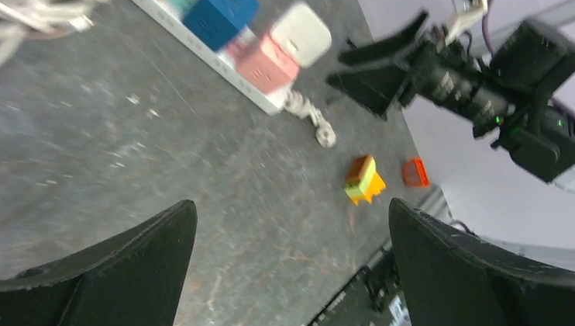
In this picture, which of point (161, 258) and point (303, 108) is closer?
point (161, 258)

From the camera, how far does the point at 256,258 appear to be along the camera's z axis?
0.43 metres

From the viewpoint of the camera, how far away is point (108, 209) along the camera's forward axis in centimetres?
33.1

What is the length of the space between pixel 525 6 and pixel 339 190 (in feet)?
1.64

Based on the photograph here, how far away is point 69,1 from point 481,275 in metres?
0.41

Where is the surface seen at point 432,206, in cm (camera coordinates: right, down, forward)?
(34.5, 10.5, 78.9)

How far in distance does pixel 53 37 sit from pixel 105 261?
1.139ft

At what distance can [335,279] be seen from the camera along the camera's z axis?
0.52 m

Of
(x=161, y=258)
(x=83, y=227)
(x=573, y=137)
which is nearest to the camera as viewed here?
(x=161, y=258)

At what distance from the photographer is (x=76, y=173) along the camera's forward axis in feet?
1.05

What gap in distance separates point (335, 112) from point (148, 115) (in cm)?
34.5

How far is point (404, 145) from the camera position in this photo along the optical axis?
0.77m

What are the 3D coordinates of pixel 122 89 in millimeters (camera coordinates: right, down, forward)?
(-179, -80, 368)

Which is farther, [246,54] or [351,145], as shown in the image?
[351,145]

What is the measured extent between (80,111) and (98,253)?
301mm

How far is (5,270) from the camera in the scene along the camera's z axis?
0.27 meters

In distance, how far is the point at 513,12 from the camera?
2.080ft

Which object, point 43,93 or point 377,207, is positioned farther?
point 377,207

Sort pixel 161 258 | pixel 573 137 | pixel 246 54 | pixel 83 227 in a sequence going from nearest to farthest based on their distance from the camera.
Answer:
pixel 161 258
pixel 83 227
pixel 573 137
pixel 246 54

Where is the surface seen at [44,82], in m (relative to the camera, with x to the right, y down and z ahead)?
(-0.231, -0.076, 0.321)

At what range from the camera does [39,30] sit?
0.30m

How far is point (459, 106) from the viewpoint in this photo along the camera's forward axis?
375mm

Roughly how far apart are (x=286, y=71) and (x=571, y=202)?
67.8cm
